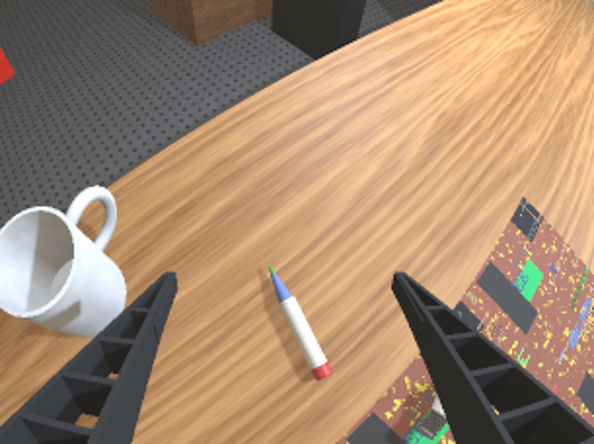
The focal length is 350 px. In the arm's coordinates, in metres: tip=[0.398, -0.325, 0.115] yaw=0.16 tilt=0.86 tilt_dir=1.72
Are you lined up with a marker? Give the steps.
Marker: pixel (300, 330)
Where the gripper would land, going straight down: (273, 324)
Error right in the picture ≈ 0.018 m
Error up in the picture ≈ -0.007 m
Picture right, in the arm's axes = (cos(yaw), sin(yaw)) = (cos(0.16), sin(0.16)) = (0.987, 0.159)
Picture up, in the arm's axes = (-sin(yaw), cos(yaw)) = (-0.159, 0.987)
Move = error right × picture right + error up × picture up = 0.018 × (0.987, 0.159) + (-0.007) × (-0.159, 0.987) = (0.019, -0.004) m
Target = tip + move = (0.398, -0.325) + (0.019, -0.004) = (0.417, -0.329) m
Distance to move = √(0.019² + (-0.004)²) = 0.019 m
Lined up (within 0.02 m)? 0.019 < 0.02, so yes
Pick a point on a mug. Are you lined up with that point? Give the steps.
Mug: pixel (45, 265)
Where the gripper would land, going straight down: (273, 324)
Error right in the picture ≈ -0.178 m
Error up in the picture ≈ 0.029 m
Picture right, in the arm's axes = (cos(yaw), sin(yaw)) = (cos(0.16), sin(0.16)) = (0.987, 0.159)
Picture up, in the arm's axes = (-sin(yaw), cos(yaw)) = (-0.159, 0.987)
Move = error right × picture right + error up × picture up = -0.178 × (0.987, 0.159) + 0.029 × (-0.159, 0.987) = (-0.180, 0.000) m
Target = tip + move = (0.398, -0.325) + (-0.180, 0.000) = (0.218, -0.325) m
Distance to move = √((-0.180)² + 0.000²) = 0.180 m
Lined up (within 0.02 m)? 0.180 ≥ 0.02, so no
